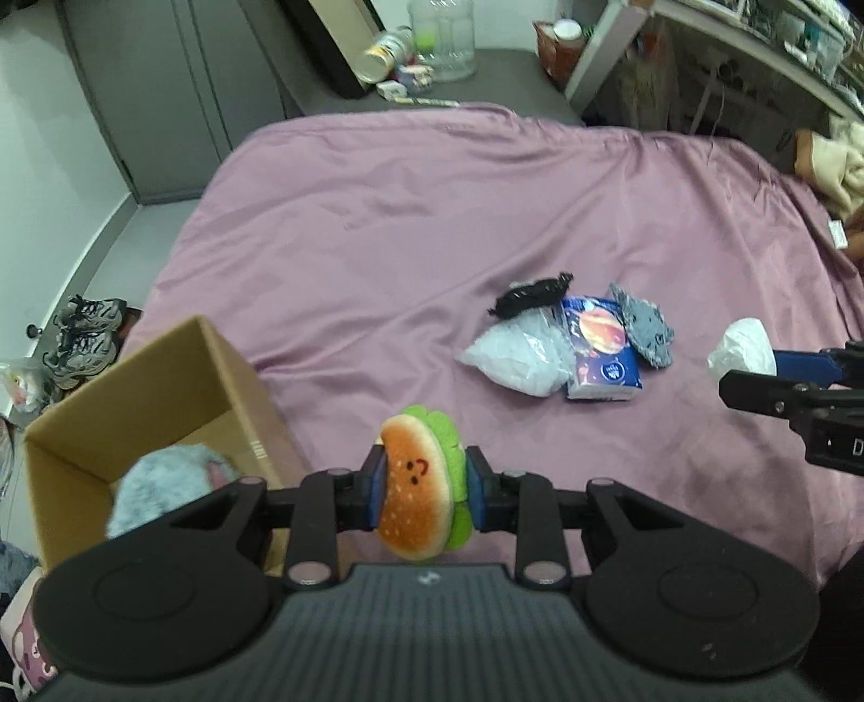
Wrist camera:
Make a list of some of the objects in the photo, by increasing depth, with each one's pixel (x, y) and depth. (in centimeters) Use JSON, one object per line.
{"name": "gray plush toy", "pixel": [163, 481], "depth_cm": 17.1}
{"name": "cardboard box", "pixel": [188, 385], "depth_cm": 22.2}
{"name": "white plastic bag", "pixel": [528, 353], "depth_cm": 24.5}
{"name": "blue tissue pack", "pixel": [607, 368], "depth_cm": 24.7}
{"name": "gray plush toy", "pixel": [646, 329], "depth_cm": 26.5}
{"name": "clear plastic jug", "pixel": [443, 30], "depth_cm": 55.0}
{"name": "brown basket", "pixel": [559, 61], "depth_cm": 56.0}
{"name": "tin can", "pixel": [390, 49], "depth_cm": 58.4}
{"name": "white plastic bag", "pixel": [649, 88], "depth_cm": 61.9}

